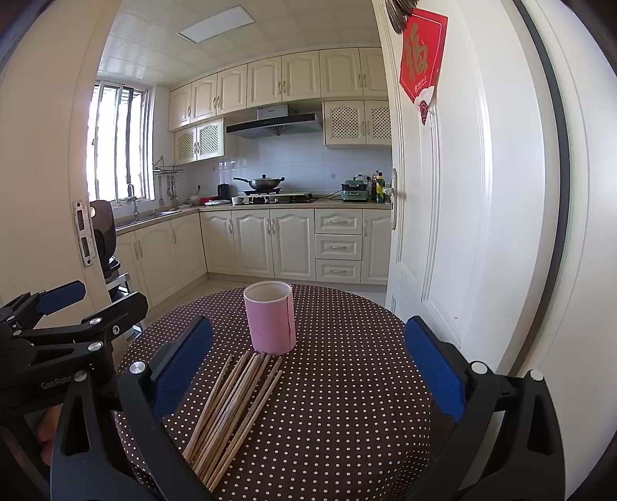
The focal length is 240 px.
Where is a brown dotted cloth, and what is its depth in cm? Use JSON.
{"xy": [343, 425], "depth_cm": 23.3}
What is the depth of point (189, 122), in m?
2.128
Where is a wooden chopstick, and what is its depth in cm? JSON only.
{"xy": [208, 409], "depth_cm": 24.6}
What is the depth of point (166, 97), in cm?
201.7
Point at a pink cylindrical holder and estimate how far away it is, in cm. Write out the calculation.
Pixel: (266, 333)
Opposite edges: (248, 320), (294, 315)
Apparent span = sqrt((294 - 248)^2 + (320 - 315)^2) = 46 px
True span ≈ 7.5 cm
Distance from the camera = focal length * true span / apparent span = 240 * 7.5 / 46 = 39.1 cm
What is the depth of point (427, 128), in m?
0.498
